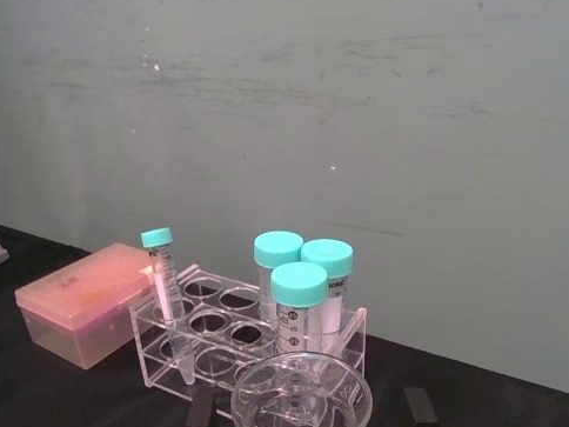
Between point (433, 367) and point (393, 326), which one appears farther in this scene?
point (393, 326)

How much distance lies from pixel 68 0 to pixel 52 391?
72.4 centimetres

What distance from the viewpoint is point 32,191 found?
3.666ft

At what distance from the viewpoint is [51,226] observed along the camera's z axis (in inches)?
44.72

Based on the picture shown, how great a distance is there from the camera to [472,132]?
573 mm

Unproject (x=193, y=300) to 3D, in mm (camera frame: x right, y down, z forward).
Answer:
(-70, 67, 352)

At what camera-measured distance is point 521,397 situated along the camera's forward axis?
0.333 metres

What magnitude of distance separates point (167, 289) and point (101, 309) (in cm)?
7.9

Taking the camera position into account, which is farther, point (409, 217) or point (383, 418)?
point (409, 217)

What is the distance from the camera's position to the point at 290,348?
277 mm

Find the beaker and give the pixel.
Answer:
(301,391)

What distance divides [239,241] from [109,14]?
444 mm

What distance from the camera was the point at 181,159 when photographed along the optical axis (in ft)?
2.716

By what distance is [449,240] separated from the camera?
0.635m

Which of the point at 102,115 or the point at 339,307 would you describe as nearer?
the point at 339,307

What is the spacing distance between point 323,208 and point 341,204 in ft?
0.105

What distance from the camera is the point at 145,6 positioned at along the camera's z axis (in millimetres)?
748

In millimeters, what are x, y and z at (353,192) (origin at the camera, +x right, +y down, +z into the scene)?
(100, -30, 682)
